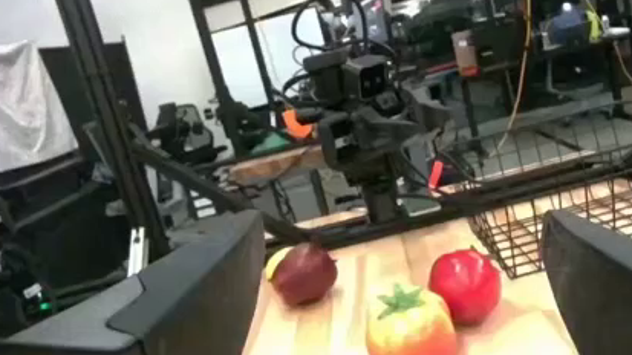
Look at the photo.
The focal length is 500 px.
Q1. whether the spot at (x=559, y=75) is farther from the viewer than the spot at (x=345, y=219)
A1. yes

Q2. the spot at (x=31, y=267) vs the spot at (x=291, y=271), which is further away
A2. the spot at (x=31, y=267)

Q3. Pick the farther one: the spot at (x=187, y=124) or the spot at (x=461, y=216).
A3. the spot at (x=187, y=124)

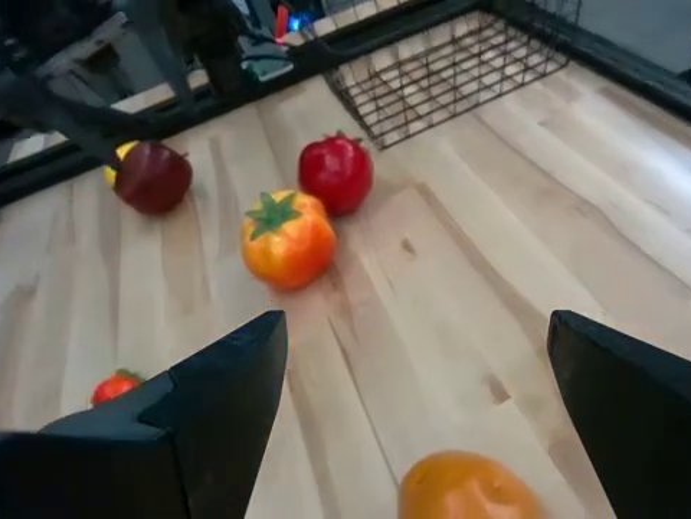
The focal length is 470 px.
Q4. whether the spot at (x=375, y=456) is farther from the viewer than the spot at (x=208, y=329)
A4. no

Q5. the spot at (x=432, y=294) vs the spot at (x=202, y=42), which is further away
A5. the spot at (x=202, y=42)

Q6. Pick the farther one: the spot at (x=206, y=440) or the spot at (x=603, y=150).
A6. the spot at (x=603, y=150)

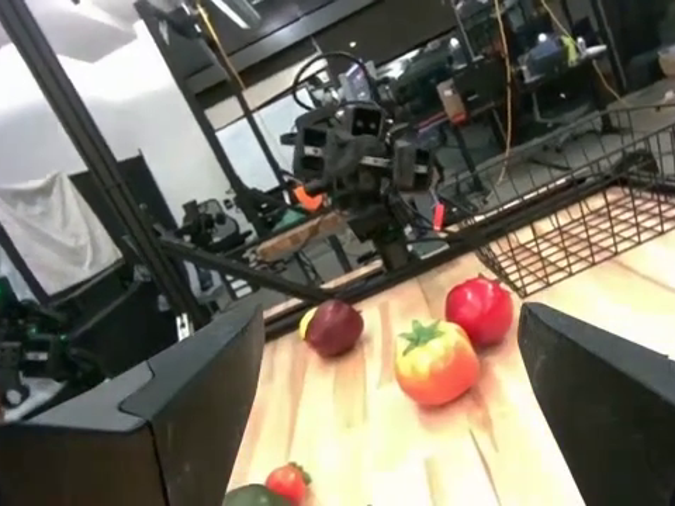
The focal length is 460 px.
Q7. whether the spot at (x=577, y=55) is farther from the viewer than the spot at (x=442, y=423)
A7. yes

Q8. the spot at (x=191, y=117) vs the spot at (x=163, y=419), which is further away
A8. the spot at (x=191, y=117)

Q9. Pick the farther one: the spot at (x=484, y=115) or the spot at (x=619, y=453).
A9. the spot at (x=484, y=115)

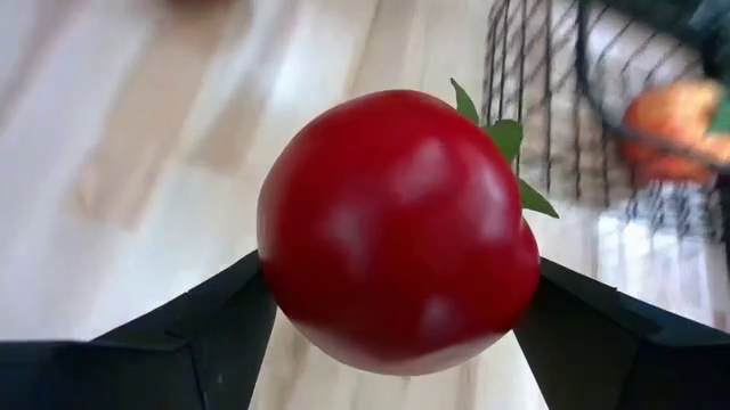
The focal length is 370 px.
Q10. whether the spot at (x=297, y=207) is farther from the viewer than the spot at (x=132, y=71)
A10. no

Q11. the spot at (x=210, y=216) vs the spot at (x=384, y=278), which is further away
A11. the spot at (x=210, y=216)

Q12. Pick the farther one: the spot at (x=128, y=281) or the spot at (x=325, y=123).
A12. the spot at (x=128, y=281)

